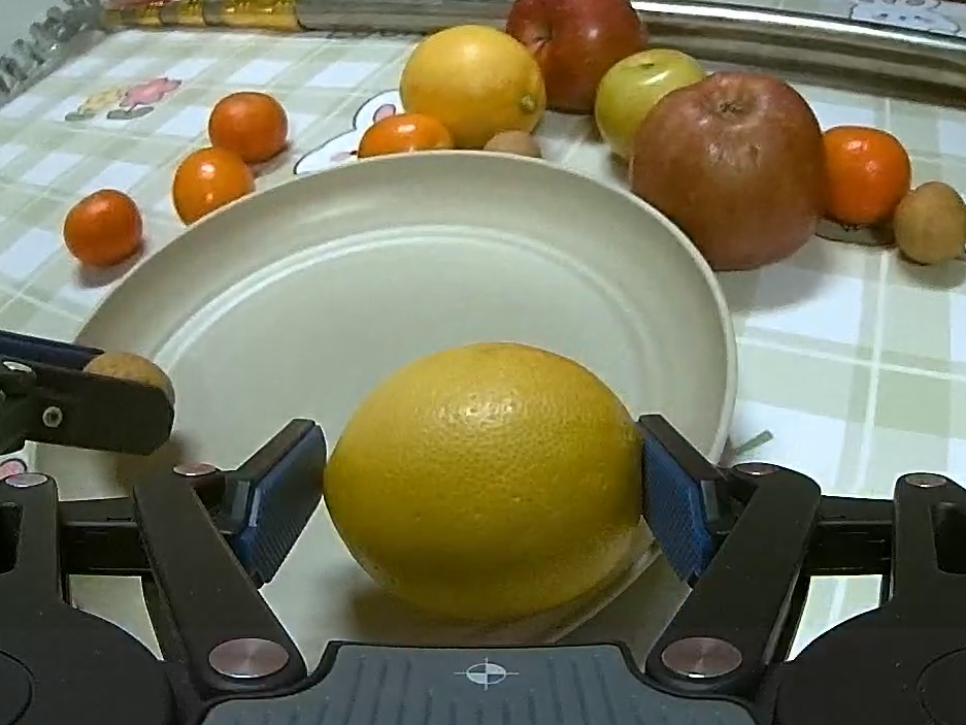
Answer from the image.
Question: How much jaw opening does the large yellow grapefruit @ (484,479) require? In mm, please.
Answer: about 54 mm

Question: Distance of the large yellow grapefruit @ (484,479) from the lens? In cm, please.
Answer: about 11.5 cm

